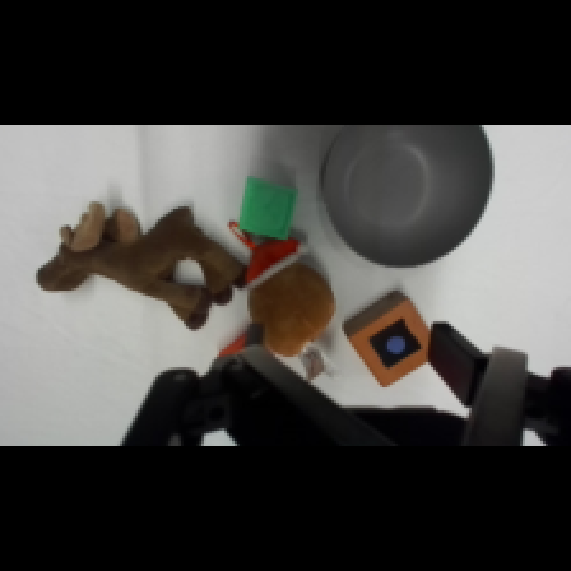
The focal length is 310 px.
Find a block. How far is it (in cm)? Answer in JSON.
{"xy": [391, 337], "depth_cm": 38.5}
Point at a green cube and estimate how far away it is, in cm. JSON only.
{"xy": [268, 210], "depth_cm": 33.6}
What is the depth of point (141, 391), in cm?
43.6
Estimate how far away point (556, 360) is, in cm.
44.2
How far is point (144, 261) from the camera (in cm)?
34.3
